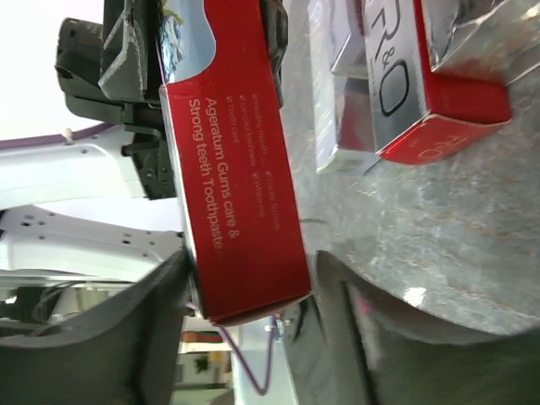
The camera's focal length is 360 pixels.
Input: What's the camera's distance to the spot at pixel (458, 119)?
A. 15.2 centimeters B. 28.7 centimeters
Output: A. 15.2 centimeters
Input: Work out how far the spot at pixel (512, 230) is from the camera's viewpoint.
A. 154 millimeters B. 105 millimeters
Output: A. 154 millimeters
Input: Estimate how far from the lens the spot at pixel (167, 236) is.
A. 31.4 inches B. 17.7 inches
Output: B. 17.7 inches
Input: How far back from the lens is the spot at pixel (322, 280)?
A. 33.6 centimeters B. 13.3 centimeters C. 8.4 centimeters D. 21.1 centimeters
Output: B. 13.3 centimeters
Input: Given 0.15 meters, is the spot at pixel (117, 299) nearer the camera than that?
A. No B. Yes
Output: B. Yes
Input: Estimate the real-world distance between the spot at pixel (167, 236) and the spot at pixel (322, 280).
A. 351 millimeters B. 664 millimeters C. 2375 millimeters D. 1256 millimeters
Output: A. 351 millimeters
